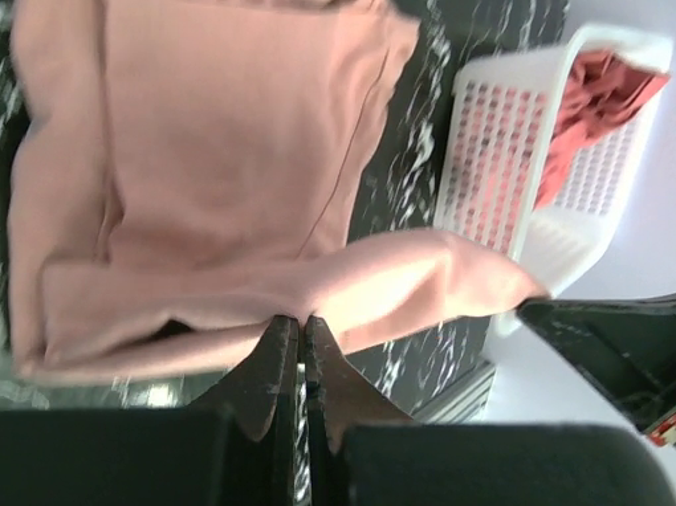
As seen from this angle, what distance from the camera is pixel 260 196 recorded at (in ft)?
1.080

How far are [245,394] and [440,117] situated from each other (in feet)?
1.399

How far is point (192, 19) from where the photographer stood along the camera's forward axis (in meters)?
0.260

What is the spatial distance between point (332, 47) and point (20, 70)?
0.611 feet

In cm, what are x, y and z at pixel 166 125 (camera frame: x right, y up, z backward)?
(-9.1, 6.8, -26.9)

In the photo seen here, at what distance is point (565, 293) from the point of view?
74.9cm

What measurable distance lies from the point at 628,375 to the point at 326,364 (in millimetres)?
256

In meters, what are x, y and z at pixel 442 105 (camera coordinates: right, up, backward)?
(0.092, 0.132, -0.466)

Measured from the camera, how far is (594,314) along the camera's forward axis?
295 mm

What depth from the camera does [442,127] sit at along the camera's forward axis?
1.573ft

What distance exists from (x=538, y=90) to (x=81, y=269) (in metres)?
0.338

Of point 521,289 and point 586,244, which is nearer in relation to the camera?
point 521,289

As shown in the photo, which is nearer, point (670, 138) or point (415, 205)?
point (415, 205)

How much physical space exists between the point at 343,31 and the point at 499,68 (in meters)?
0.160

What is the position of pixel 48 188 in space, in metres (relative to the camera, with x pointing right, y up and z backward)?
(-0.135, 0.030, -0.233)

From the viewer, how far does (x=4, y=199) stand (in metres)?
0.220

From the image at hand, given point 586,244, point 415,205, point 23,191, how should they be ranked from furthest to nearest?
point 586,244 > point 415,205 > point 23,191

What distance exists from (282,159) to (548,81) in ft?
0.678

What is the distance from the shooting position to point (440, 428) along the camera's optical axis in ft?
0.115

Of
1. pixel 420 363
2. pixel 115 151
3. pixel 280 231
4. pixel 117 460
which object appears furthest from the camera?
pixel 420 363

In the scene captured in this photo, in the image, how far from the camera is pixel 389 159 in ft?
1.421

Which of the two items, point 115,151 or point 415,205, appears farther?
point 415,205

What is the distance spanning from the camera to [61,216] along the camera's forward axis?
0.793 ft
